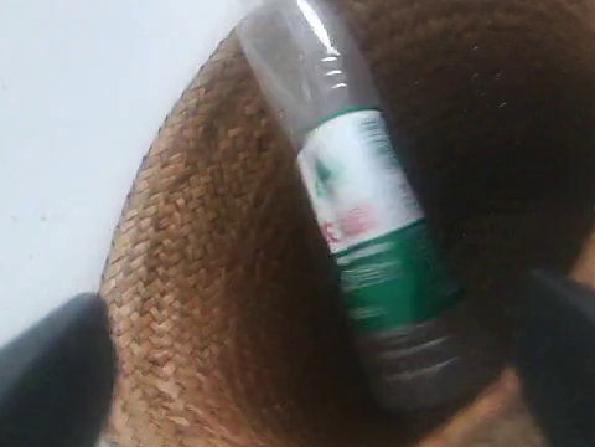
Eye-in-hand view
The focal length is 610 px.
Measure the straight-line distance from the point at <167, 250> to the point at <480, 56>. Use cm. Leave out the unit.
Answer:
19.1
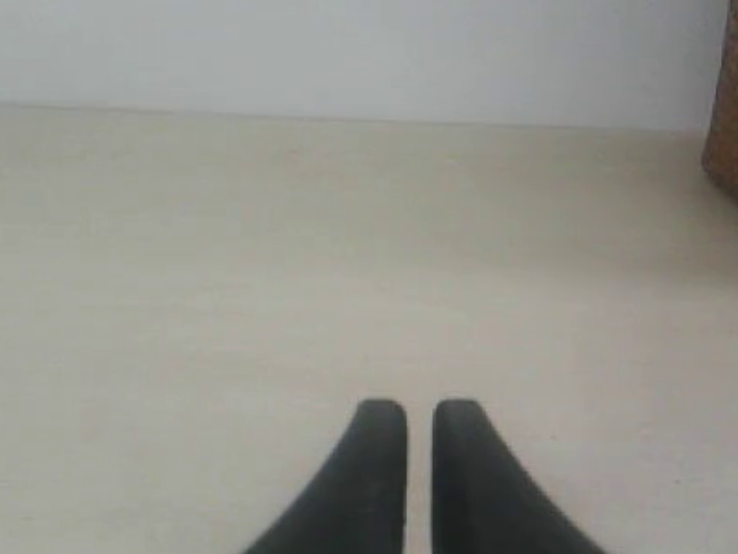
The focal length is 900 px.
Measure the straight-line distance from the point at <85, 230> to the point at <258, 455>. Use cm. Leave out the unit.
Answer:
22.2
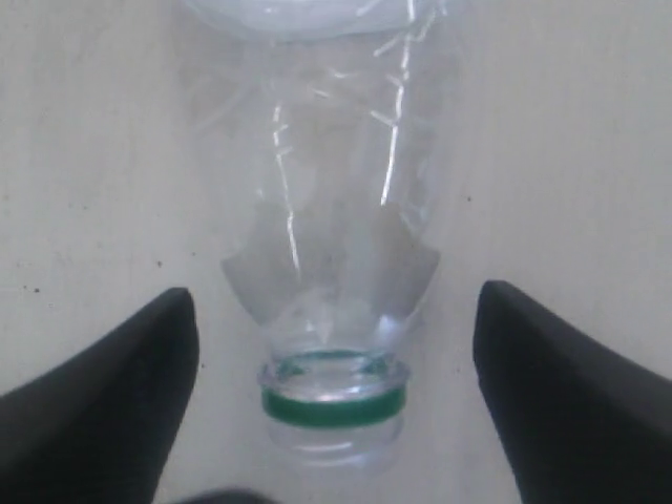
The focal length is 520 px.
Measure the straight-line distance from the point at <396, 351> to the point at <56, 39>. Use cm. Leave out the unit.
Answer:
13.5
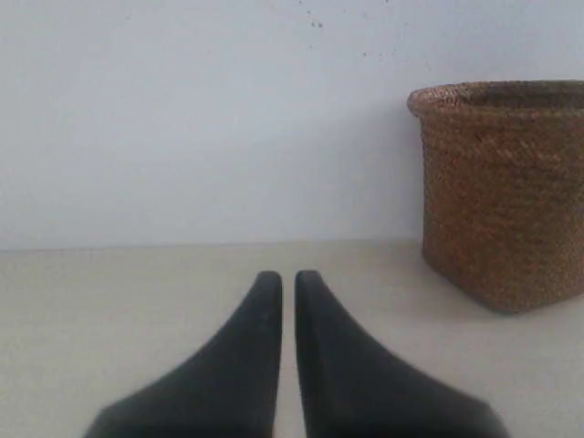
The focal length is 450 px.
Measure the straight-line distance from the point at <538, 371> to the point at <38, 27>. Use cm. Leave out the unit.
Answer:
70.5
